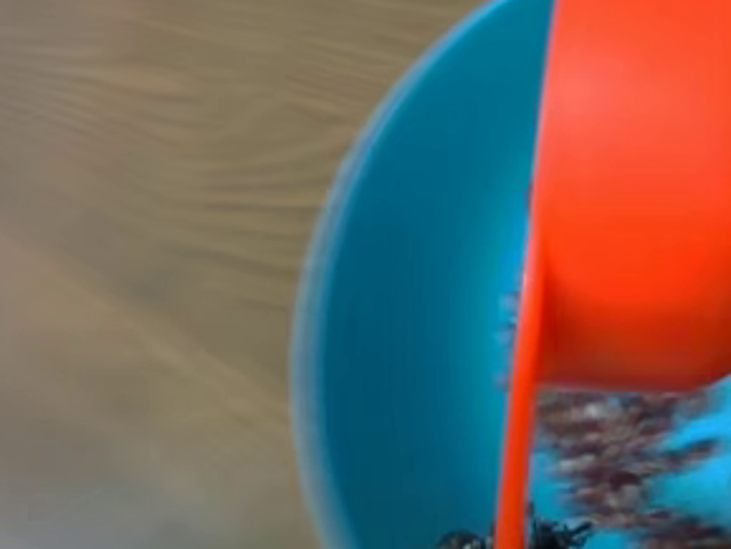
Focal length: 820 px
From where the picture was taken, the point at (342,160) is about 13.9 inches away.
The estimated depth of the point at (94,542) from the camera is 16.6 inches.
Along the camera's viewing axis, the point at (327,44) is 14.6 inches out.
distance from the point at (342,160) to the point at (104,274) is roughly 6.4 inches
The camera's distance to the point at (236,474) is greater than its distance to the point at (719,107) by 11.1 inches.
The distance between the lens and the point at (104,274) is 17.8 inches.
